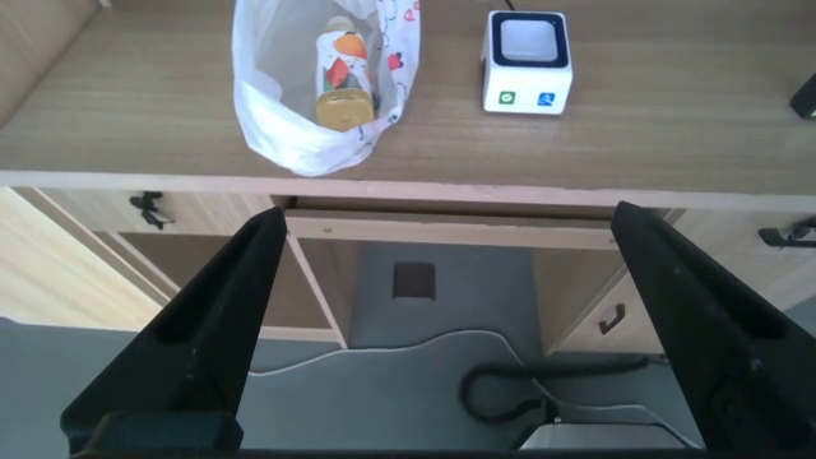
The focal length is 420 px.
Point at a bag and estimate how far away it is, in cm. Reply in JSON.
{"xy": [276, 115], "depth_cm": 38.7}
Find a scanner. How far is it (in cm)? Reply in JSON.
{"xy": [525, 63], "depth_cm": 47.3}
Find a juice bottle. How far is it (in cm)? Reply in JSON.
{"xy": [344, 77], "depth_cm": 45.3}
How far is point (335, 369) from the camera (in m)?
1.06
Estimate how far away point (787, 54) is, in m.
0.57
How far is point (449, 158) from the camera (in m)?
0.47
